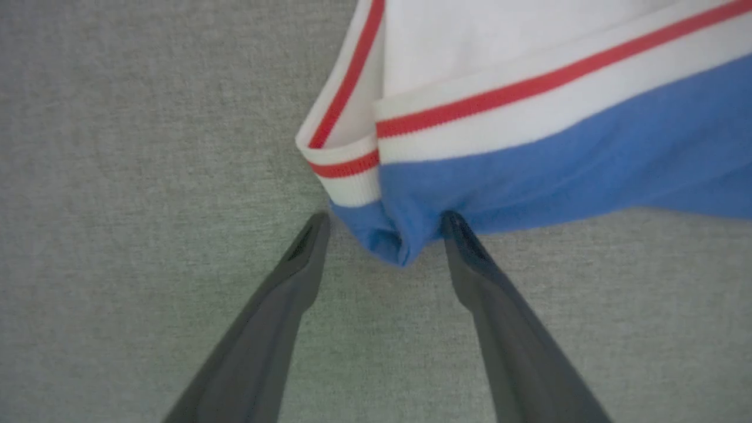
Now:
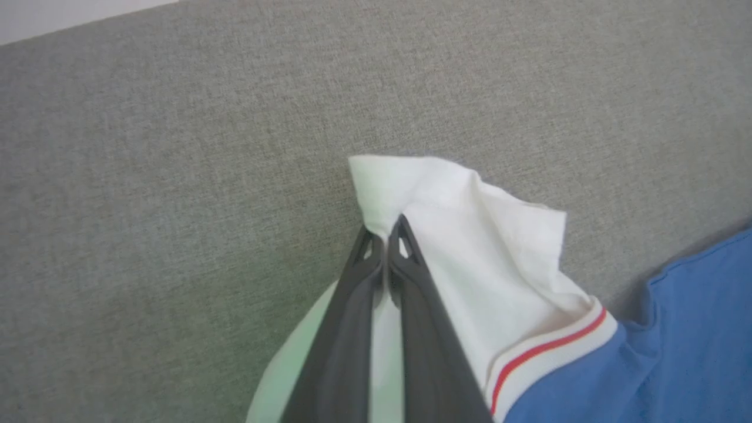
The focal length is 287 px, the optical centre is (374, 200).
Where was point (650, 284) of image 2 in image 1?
out of view
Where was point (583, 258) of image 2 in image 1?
out of view
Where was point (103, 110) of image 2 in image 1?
out of view
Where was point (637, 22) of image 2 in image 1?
out of view
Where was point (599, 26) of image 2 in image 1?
out of view
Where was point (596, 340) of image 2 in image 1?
out of view
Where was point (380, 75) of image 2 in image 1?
out of view
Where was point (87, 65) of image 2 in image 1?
out of view
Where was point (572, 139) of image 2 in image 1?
out of view
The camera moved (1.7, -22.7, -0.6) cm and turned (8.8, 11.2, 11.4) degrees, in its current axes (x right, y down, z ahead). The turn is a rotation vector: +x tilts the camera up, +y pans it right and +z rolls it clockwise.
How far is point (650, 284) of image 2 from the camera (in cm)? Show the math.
In image 1: out of view, so can't triangulate
Depth ~ 13.4 cm
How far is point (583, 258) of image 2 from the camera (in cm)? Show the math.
In image 1: out of view, so can't triangulate
Depth ~ 12.9 cm
